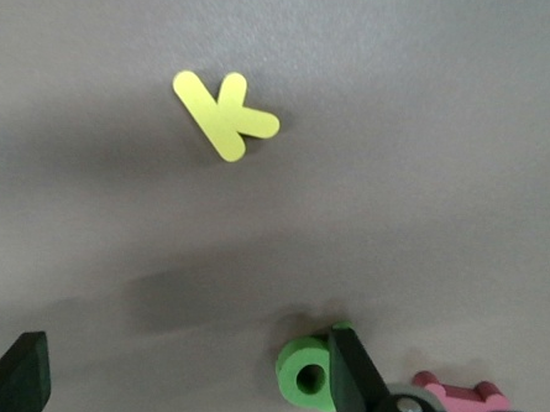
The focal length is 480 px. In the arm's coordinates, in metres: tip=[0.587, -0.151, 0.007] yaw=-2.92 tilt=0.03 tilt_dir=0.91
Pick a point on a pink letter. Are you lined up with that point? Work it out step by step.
Pink letter: pixel (459, 397)
Going straight down, the gripper lands at: (192, 324)
Error right in the picture ≈ 0.095 m
Error up in the picture ≈ -0.027 m
Picture right, in the arm's axes = (cos(yaw), sin(yaw)) = (cos(-2.92), sin(-2.92)) = (-0.976, -0.220)
Picture up, in the arm's axes = (-sin(yaw), cos(yaw)) = (0.220, -0.976)
Move = error right × picture right + error up × picture up = 0.095 × (-0.976, -0.220) + (-0.027) × (0.220, -0.976) = (-0.099, 0.005) m
New position = tip + move = (0.587, -0.151) + (-0.099, 0.005) = (0.488, -0.146) m
Length of the move = √((-0.099)² + 0.005²) = 0.099 m
Lined up (within 0.02 m)? 0.099 ≥ 0.02, so no
